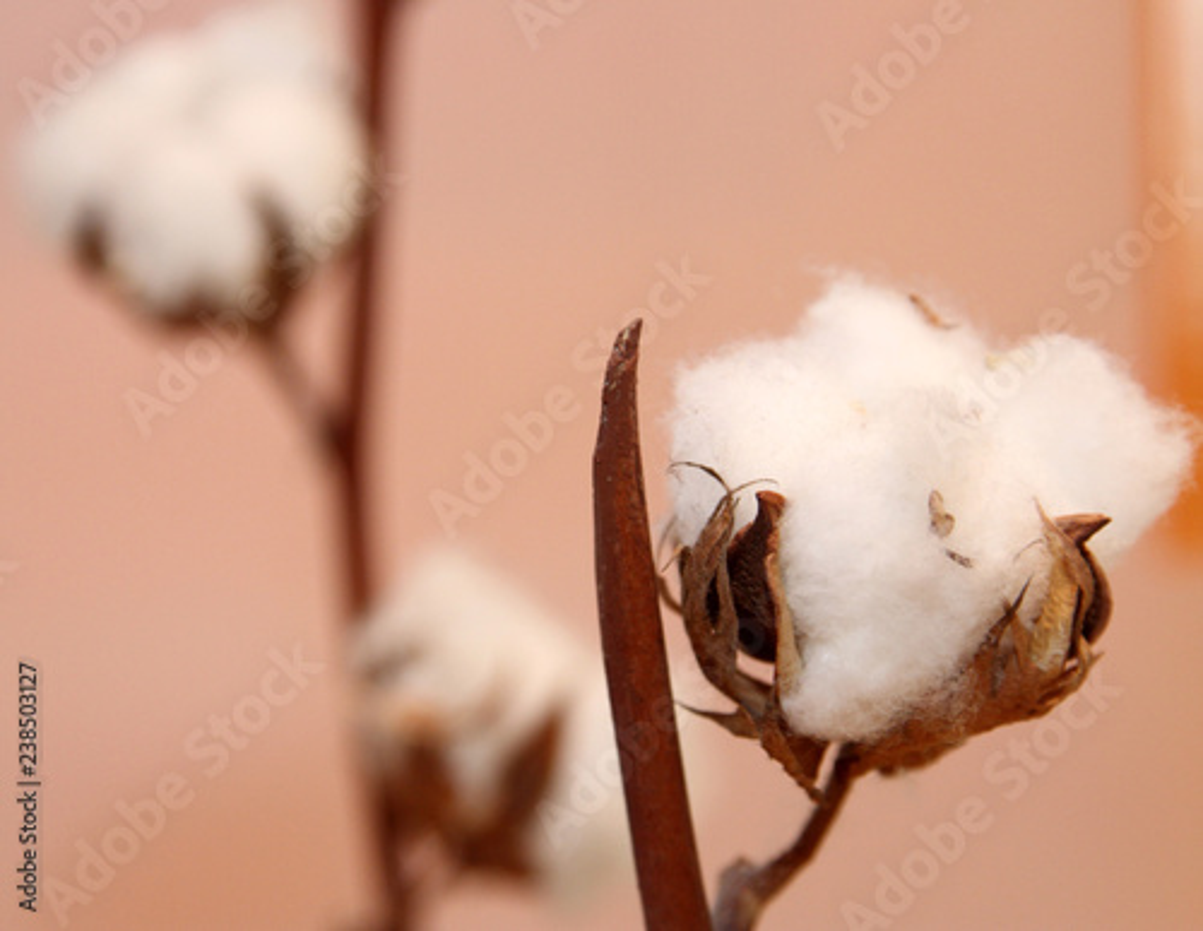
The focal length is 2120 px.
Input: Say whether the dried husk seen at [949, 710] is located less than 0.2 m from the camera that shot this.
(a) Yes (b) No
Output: b
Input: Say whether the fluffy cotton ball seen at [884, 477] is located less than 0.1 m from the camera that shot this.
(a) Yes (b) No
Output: b
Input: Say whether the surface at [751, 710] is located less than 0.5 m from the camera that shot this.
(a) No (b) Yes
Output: b
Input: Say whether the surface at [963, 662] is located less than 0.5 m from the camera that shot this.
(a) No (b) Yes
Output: b
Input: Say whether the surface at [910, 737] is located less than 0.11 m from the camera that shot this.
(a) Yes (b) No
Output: b
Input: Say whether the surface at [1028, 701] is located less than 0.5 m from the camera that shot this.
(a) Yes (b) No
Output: a
